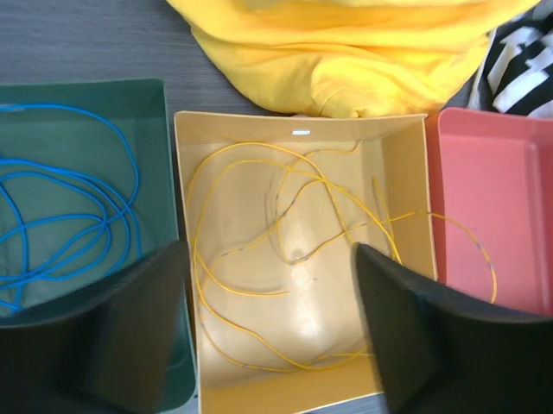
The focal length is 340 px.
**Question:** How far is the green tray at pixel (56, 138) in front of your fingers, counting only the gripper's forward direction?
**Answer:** 111 mm

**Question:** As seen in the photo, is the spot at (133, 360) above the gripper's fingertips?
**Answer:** no

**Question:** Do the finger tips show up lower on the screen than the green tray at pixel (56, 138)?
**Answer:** yes

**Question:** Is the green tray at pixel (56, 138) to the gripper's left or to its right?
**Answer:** left

